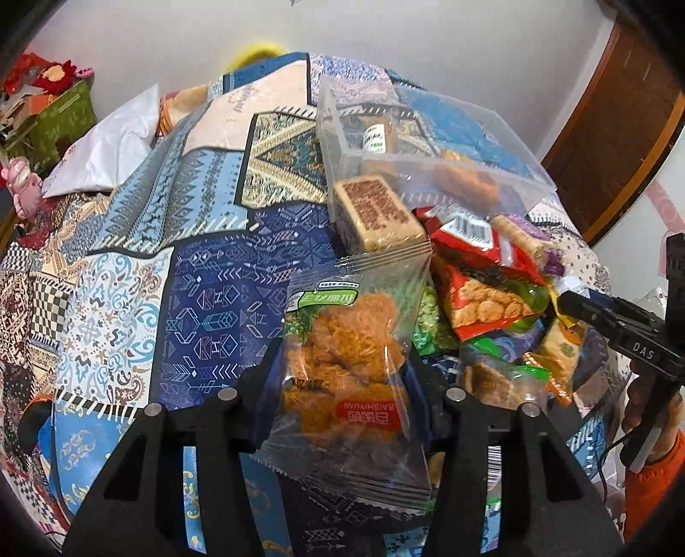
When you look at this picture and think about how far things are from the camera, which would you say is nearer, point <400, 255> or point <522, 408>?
point <522, 408>
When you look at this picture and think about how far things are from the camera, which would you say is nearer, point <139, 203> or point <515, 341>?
point <515, 341>
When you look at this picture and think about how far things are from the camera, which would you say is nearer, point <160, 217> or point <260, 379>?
point <260, 379>
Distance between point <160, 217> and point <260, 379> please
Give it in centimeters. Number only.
23.7
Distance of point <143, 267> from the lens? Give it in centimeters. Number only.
18.7
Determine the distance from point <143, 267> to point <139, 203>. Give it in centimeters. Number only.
10.0
